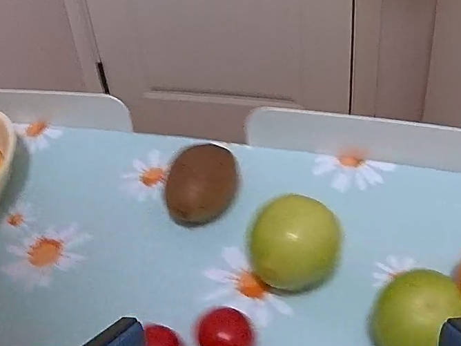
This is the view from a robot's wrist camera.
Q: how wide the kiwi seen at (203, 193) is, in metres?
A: 0.051m
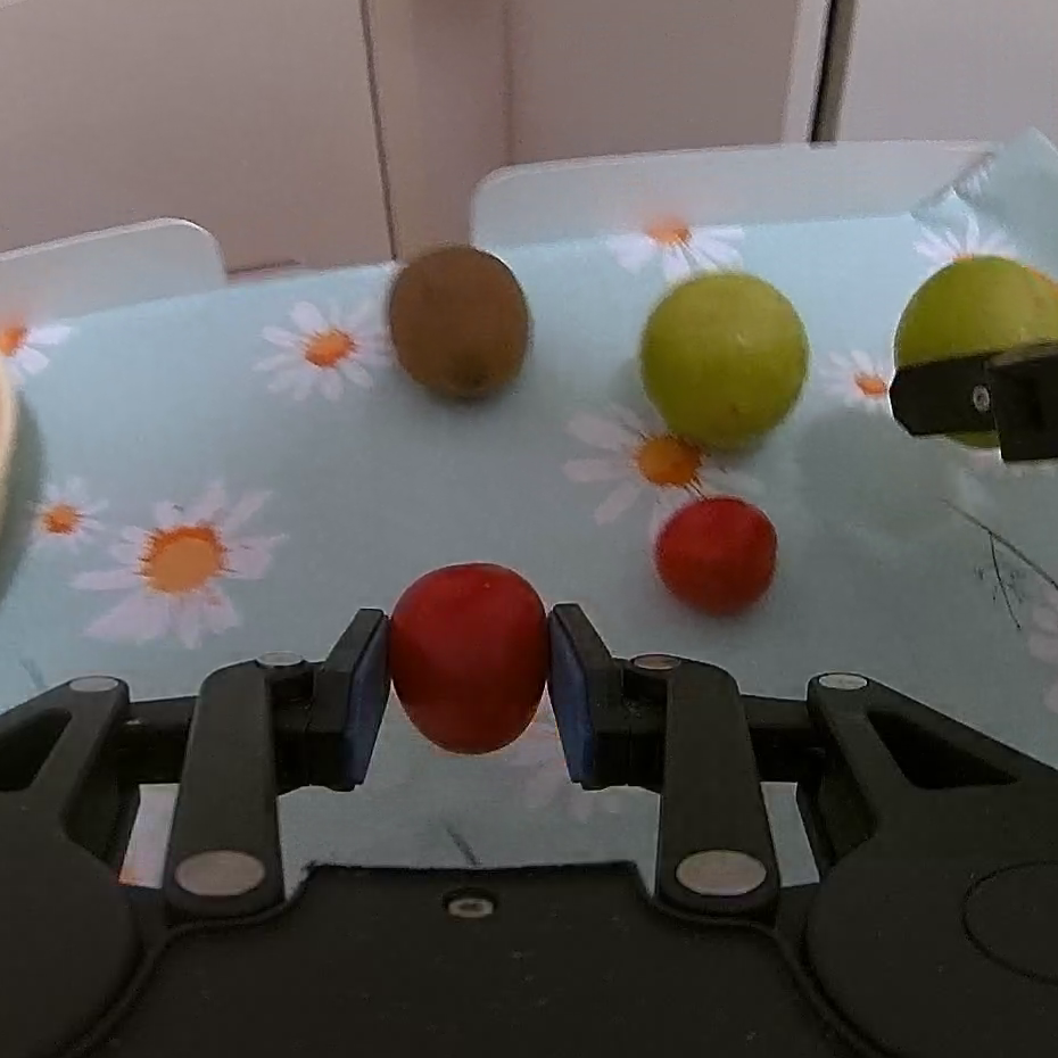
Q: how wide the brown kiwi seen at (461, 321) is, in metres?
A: 0.048m
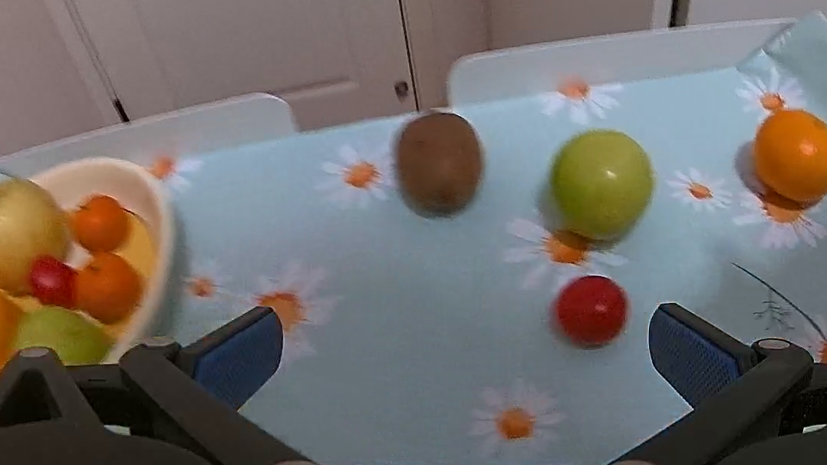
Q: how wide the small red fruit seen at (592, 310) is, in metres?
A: 0.034m
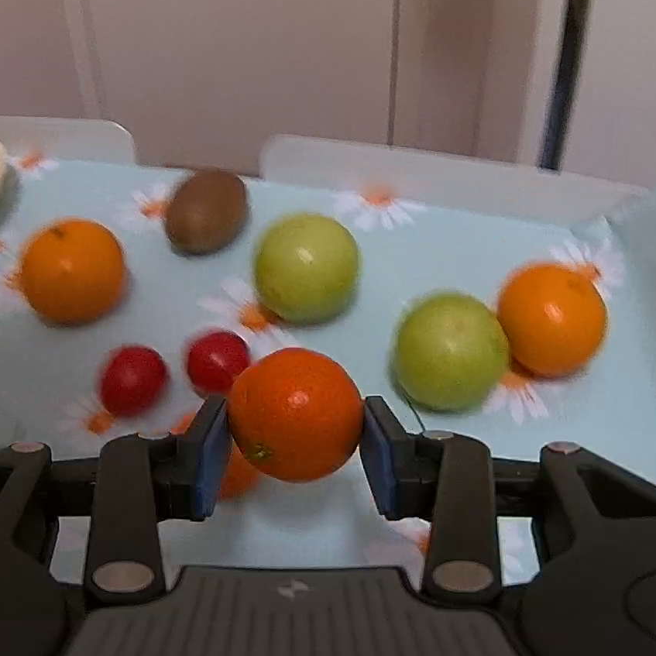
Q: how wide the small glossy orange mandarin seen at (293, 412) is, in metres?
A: 0.031m
